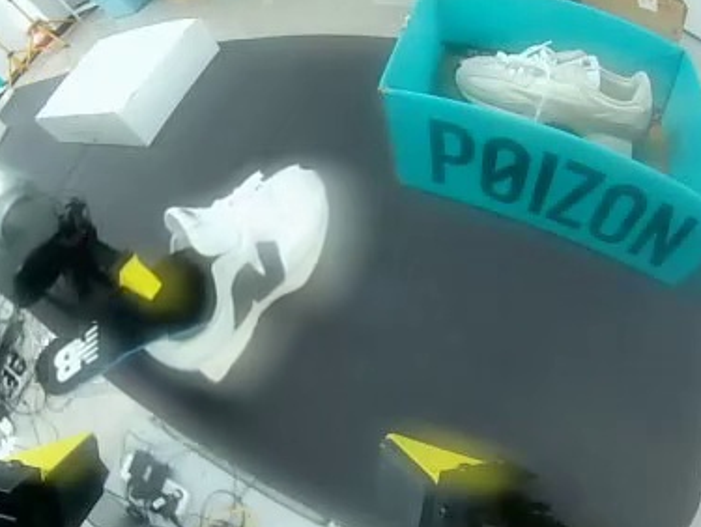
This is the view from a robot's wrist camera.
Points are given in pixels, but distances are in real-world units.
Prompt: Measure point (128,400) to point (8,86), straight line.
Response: 1.484 meters

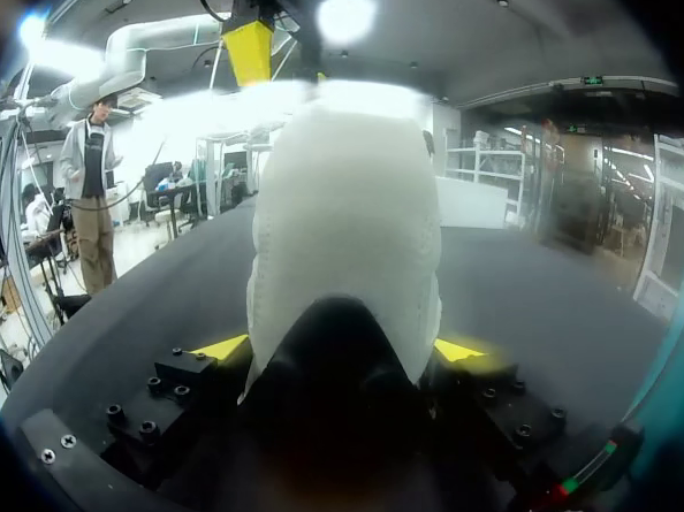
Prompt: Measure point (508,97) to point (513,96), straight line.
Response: 0.120 meters

